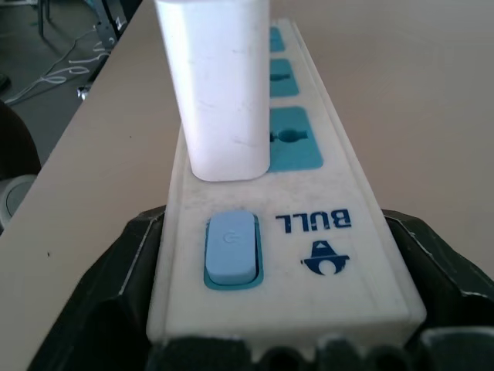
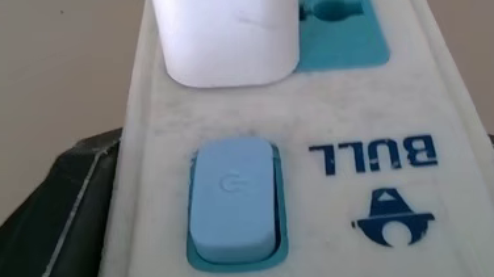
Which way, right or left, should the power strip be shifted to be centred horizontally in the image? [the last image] left
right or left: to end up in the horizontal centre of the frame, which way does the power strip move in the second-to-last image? left
